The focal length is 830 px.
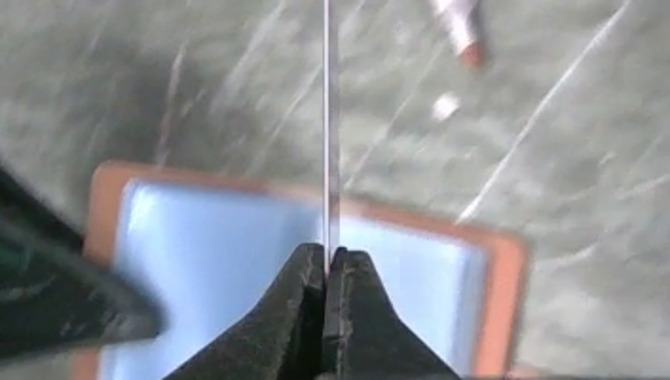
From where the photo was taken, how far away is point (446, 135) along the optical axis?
27.3cm

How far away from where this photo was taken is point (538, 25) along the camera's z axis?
0.833ft

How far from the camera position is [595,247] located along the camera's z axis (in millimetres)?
250

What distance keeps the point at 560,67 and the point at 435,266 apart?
7.7 centimetres

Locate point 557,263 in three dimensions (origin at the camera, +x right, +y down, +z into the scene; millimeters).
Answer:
(70, 23, 257)

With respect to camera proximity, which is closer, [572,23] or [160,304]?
[572,23]

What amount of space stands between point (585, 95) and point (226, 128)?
5.48 inches

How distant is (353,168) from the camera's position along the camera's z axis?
29.3cm

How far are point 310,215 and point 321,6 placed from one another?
0.075 m

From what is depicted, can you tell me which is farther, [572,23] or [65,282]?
[65,282]

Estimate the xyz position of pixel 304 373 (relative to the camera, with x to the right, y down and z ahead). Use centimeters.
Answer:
(-0.3, 2.0, 9.0)

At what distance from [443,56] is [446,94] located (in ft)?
0.042

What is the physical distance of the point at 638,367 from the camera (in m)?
0.246

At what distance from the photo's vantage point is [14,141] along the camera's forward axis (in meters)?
0.389

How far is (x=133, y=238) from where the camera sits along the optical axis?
0.291m

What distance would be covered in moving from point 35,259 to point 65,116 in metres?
0.109

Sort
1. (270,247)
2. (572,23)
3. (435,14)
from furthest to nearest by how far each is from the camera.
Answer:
(270,247) > (435,14) > (572,23)

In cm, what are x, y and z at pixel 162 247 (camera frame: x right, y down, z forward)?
(-5.9, 2.0, 28.9)

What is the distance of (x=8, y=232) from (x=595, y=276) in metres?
0.186

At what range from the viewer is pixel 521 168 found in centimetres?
26.1

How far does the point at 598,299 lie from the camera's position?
25.0 cm

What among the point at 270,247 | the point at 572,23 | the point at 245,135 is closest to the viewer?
the point at 572,23

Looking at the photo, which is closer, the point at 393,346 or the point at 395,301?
the point at 393,346
